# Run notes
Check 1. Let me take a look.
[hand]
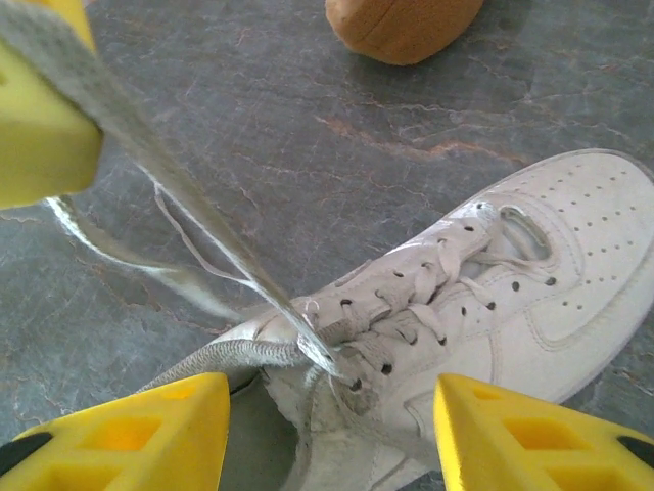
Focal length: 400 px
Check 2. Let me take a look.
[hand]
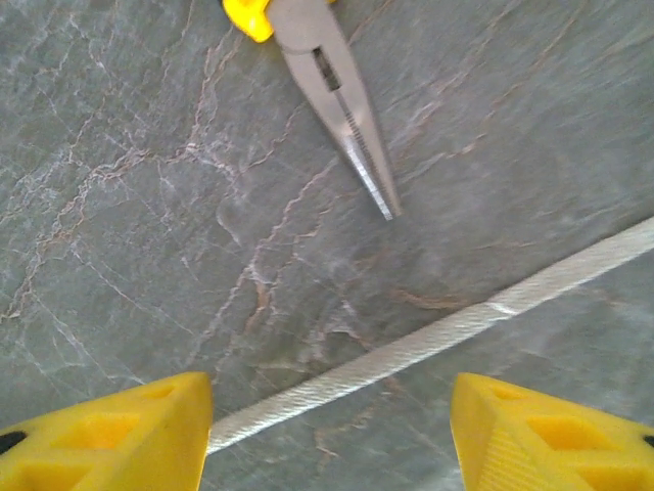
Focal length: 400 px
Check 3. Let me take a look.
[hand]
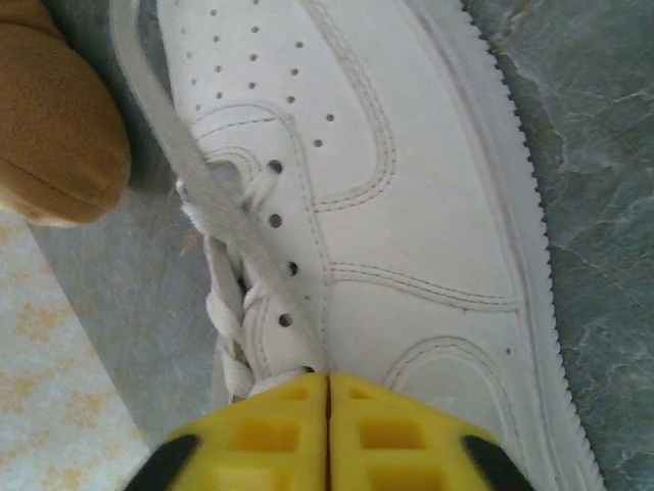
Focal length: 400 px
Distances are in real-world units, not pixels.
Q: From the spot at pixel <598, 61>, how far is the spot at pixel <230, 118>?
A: roughly 3.9 in
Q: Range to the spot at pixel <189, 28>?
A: I'd say 4.5 in.
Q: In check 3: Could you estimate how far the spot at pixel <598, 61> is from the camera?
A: It's roughly 4.1 in from the lens.
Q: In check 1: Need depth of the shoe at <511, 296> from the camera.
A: 6.1 in, roughly.
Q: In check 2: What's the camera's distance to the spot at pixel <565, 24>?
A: Maybe 4.6 in.
